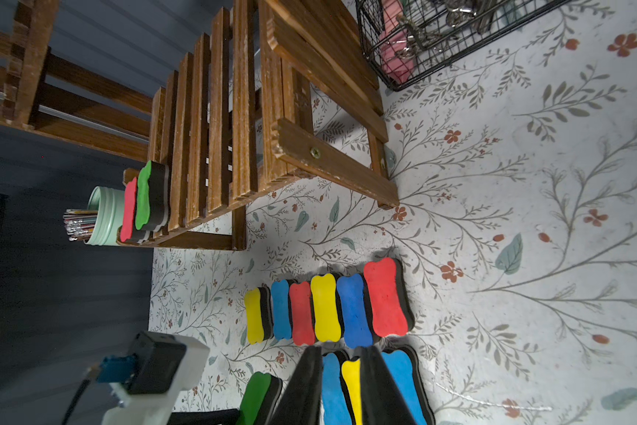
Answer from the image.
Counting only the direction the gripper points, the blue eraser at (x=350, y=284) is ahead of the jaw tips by fifteen centimetres.
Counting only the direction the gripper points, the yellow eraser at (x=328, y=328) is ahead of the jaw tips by fourteen centimetres.
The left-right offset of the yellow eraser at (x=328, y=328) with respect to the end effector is two centimetres left.
